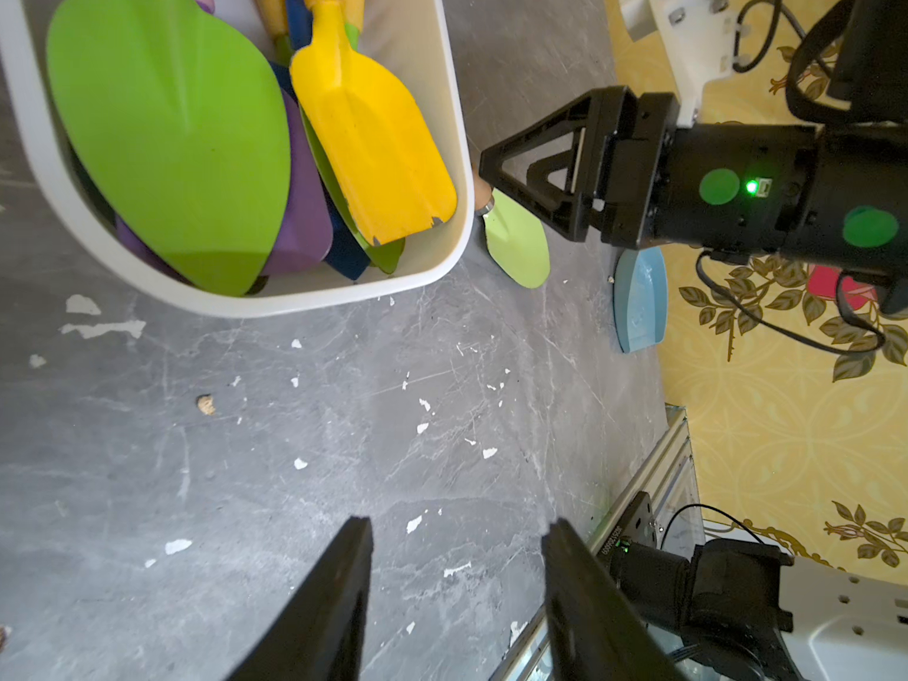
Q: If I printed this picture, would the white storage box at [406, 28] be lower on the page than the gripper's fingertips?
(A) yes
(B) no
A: B
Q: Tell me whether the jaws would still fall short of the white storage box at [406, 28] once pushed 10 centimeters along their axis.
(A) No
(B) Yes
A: B
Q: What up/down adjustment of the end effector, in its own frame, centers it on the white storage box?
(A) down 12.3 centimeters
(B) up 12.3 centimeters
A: B
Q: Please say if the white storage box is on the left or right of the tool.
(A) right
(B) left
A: B
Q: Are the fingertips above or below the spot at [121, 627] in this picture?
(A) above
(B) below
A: A
